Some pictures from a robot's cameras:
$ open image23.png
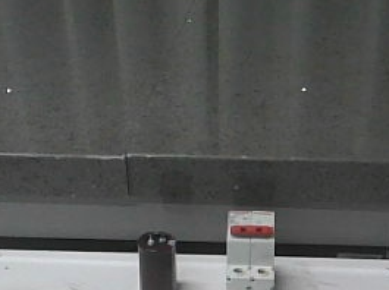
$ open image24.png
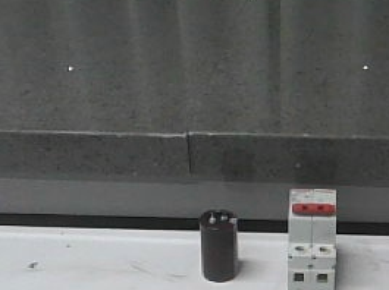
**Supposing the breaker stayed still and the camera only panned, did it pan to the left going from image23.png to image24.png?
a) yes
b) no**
a

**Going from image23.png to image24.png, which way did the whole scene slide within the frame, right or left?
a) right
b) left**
a

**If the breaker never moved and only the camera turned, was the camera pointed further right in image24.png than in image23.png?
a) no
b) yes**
a

